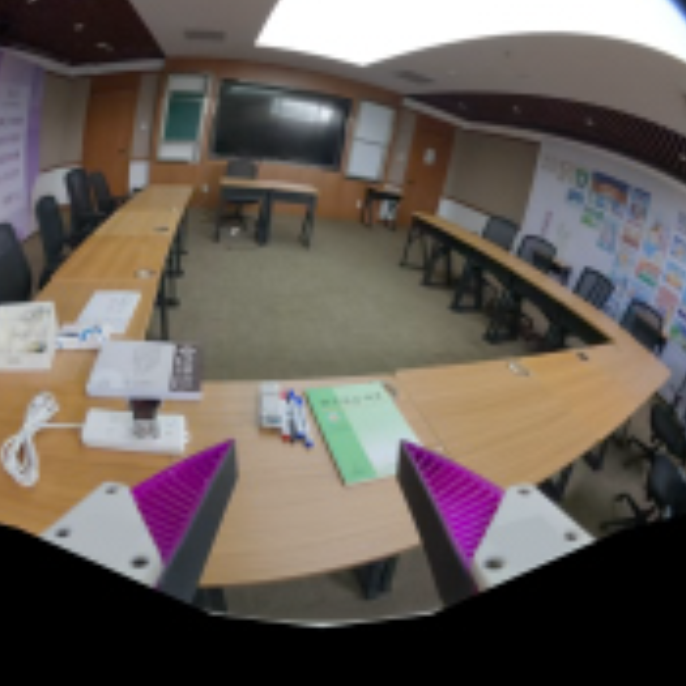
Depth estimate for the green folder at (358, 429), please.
About 0.75 m
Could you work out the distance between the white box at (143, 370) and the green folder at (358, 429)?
About 0.52 m
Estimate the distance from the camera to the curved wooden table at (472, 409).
About 0.91 m
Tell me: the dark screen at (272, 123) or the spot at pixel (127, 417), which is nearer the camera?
The spot at pixel (127, 417)
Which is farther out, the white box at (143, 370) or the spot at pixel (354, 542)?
The white box at (143, 370)
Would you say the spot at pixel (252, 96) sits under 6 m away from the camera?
Yes
